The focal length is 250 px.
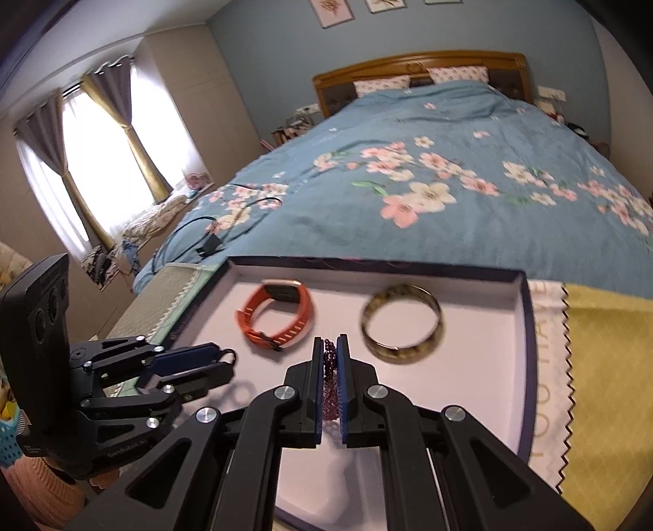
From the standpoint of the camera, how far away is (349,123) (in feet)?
4.127

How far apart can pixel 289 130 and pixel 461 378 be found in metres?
2.516

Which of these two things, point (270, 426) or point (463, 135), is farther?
point (463, 135)

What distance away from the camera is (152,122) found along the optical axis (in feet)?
5.383

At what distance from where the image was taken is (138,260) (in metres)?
1.622

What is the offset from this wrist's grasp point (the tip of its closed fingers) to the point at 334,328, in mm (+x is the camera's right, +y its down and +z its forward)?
(4, 0, 70)

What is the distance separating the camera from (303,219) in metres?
0.462

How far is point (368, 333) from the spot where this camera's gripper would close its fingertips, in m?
0.062

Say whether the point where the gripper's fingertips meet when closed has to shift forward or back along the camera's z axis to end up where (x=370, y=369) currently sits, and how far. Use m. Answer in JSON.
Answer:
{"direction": "back", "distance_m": 0.033}

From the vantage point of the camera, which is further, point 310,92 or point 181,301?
point 310,92

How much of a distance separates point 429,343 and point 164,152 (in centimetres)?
279.1

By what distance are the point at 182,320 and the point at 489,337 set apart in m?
0.282

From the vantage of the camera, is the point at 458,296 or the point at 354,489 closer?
the point at 354,489

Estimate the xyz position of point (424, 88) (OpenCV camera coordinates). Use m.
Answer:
(0.661, -1.338, 1.239)

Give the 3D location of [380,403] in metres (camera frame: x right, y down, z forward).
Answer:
(0.017, 0.039, 0.074)

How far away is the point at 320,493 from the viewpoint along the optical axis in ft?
0.367

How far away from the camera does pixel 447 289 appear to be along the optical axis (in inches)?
6.98

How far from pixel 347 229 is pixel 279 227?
14.2 cm

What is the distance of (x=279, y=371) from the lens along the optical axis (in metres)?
0.186

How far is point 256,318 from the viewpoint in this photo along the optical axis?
0.772 ft

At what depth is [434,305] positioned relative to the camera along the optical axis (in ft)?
0.571

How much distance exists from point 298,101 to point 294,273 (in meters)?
2.509

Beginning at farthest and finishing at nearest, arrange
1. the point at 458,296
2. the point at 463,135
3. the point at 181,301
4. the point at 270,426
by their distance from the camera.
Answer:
the point at 463,135, the point at 181,301, the point at 458,296, the point at 270,426

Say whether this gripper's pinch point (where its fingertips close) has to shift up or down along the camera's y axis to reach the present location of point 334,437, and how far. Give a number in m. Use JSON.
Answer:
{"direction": "down", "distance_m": 0.061}

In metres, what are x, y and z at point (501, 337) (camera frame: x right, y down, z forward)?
(0.123, 0.038, 0.144)

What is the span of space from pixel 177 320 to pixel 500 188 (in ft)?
1.983

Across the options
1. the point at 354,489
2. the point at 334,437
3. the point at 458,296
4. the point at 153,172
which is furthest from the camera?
the point at 153,172
